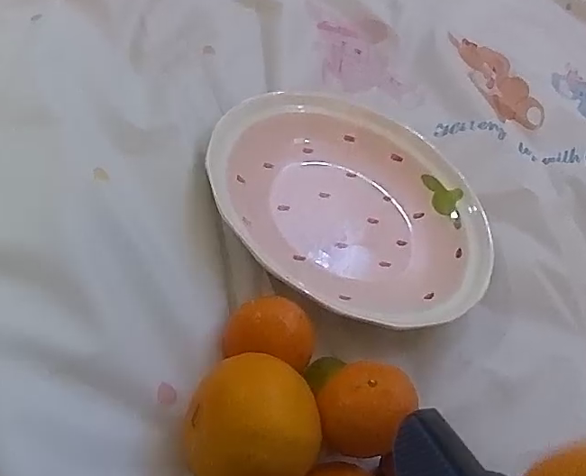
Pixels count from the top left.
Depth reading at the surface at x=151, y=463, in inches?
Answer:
The distance between the lens and the surface at x=151, y=463 is 8.4in.
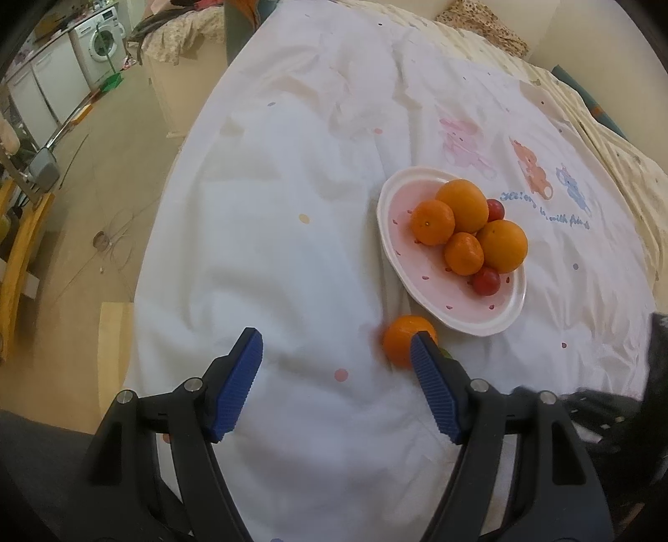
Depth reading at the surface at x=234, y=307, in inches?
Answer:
The distance between the lens and the surface at x=234, y=307 is 7.0in.
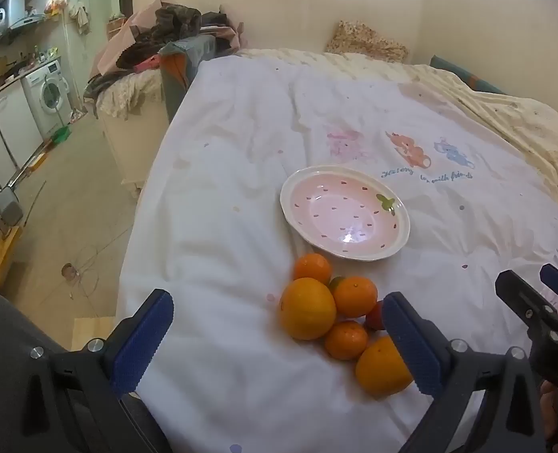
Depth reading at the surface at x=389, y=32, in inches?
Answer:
The distance between the lens and the surface at x=389, y=32 is 49.5in.
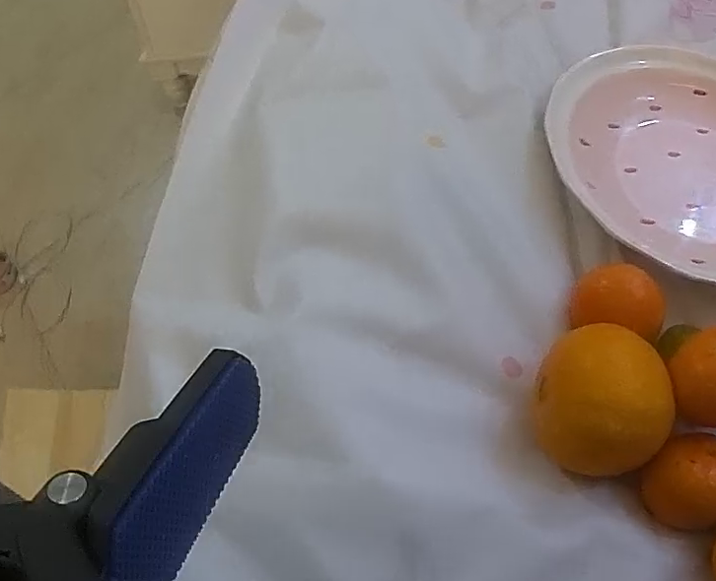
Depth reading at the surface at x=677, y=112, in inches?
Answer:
The distance between the lens and the surface at x=677, y=112 is 13.6in.
